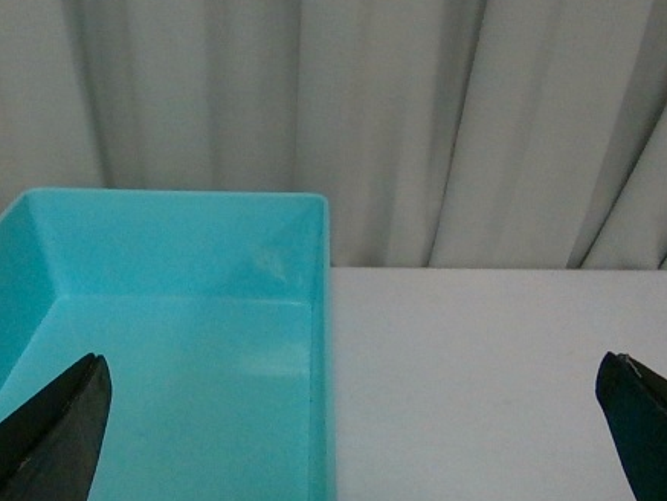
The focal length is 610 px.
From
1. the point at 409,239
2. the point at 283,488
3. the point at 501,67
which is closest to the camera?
the point at 283,488

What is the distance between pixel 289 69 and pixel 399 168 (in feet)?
0.411

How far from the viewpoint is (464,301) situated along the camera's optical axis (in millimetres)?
552

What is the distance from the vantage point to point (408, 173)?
52.3 cm

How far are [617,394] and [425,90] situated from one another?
0.409 metres

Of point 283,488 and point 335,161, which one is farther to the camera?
point 335,161

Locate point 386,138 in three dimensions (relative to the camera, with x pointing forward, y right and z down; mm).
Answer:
(504, 43, -93)

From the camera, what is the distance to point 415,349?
496mm

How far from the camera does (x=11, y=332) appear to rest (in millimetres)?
446

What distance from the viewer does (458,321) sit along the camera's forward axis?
529mm

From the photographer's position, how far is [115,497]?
1.191 feet

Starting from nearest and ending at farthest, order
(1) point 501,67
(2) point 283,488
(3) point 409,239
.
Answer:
(2) point 283,488 → (1) point 501,67 → (3) point 409,239

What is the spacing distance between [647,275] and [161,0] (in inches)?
19.83

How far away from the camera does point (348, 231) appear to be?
1.839ft

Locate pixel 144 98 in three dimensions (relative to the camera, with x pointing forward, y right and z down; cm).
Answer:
(46.8, -15.0, -12.0)

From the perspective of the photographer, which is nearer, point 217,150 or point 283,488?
point 283,488

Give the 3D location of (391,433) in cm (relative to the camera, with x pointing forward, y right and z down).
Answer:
(42.2, 3.9, 12.4)

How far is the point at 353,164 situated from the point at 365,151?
0.015 meters

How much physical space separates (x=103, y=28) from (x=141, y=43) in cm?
3.4

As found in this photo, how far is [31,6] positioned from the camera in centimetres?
41.6

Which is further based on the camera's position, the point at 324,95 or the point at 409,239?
the point at 409,239

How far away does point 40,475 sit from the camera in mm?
75

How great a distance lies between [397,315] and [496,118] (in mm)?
181
